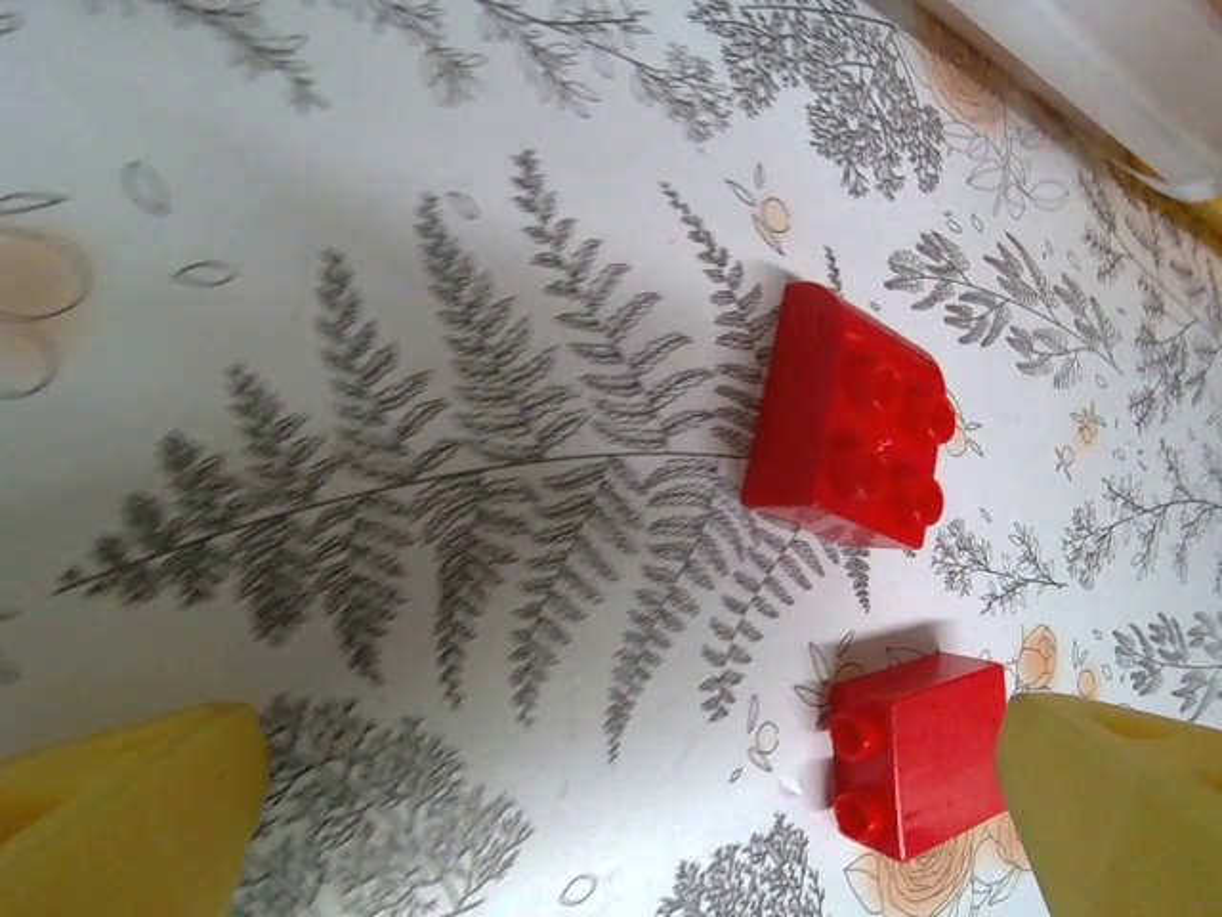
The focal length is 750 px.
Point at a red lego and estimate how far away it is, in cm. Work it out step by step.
Pixel: (854, 425)
Edge pixels: (833, 540), (879, 323)
Apparent span = sqrt((879 - 833)**2 + (540 - 323)**2) = 222 px
Physical span ~ 4.3 cm
Distance from the camera = focal length * physical span / apparent span = 750 * 4.3 / 222 = 14.5 cm
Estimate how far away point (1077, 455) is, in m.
0.21
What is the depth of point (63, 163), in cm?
9.0
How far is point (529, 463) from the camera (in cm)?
12.1
